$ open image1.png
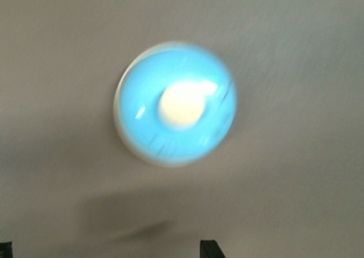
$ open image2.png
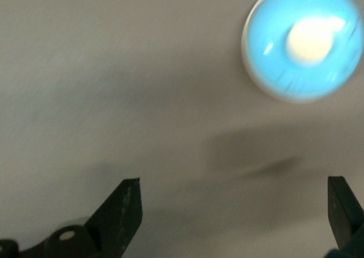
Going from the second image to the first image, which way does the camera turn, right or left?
right
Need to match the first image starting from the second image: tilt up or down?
up
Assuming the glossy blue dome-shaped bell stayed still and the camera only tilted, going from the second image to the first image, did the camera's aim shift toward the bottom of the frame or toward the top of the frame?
toward the top of the frame
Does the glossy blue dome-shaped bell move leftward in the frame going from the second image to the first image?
yes
